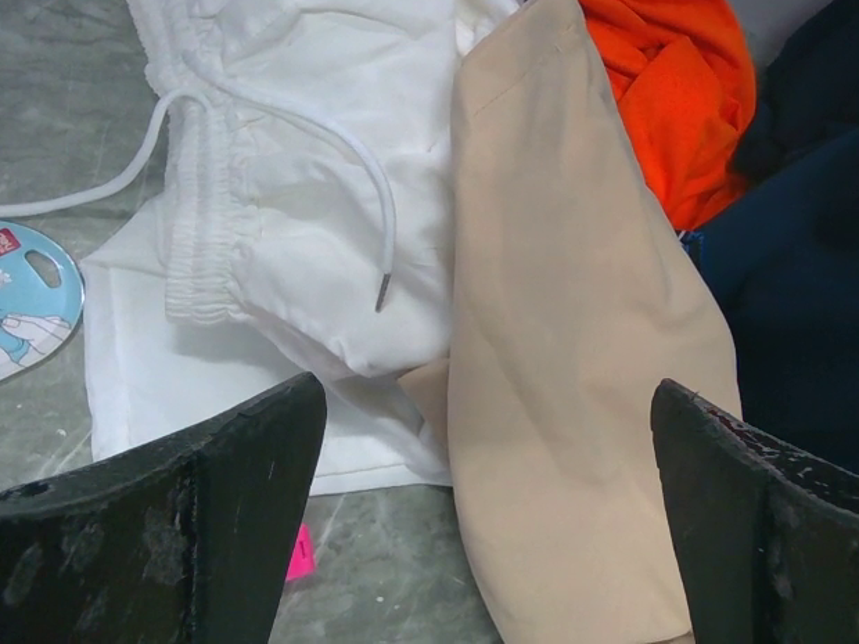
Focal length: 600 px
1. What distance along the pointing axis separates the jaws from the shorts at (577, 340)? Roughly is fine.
10 centimeters
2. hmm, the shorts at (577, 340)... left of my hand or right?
right
